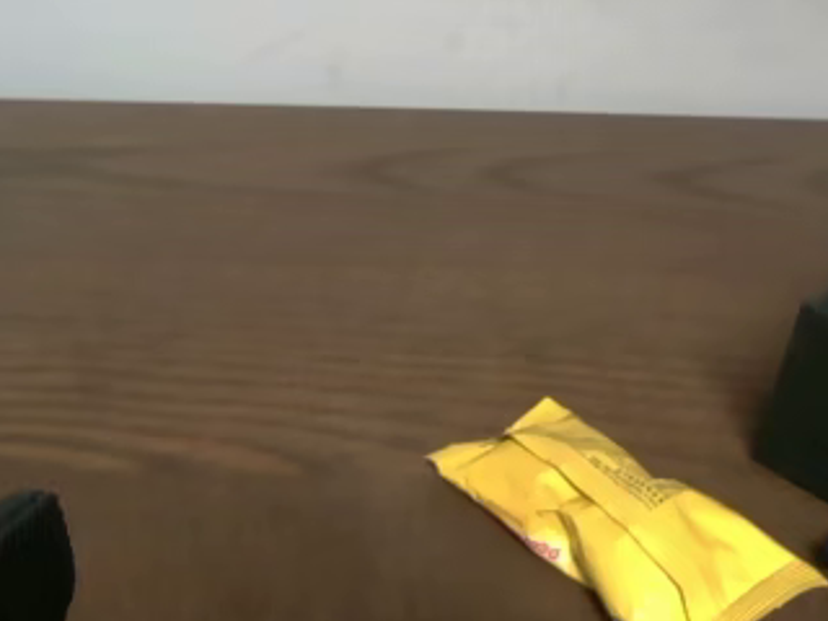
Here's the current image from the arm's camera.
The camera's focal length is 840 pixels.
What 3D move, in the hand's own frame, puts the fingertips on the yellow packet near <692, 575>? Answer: right 7.5 centimeters / down 13.0 centimeters / forward 11.2 centimeters
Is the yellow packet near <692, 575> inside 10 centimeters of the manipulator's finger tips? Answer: no
